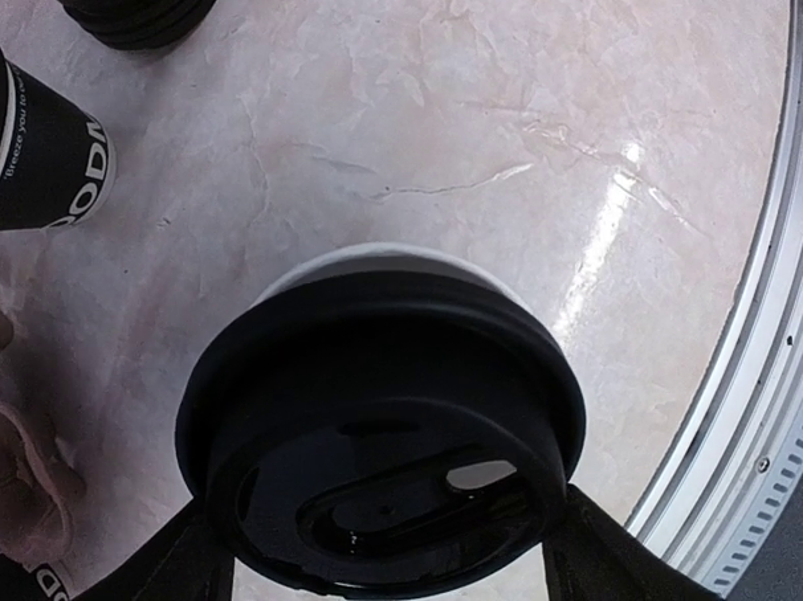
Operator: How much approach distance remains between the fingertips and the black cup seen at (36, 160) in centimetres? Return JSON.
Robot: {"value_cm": 9.7}
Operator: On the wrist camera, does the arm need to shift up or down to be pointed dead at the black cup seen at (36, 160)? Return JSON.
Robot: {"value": "up"}
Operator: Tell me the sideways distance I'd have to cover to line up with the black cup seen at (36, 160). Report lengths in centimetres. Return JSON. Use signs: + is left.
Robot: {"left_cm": 14.2}
